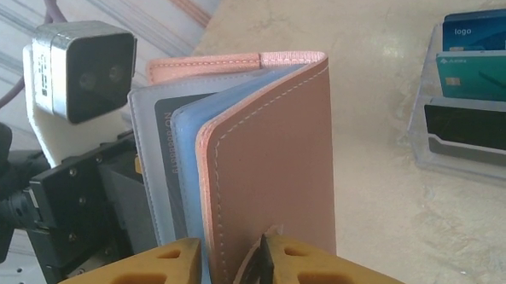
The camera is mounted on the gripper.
How far away from the fingertips is the teal credit card? In cm, please. Just the number. -> 28
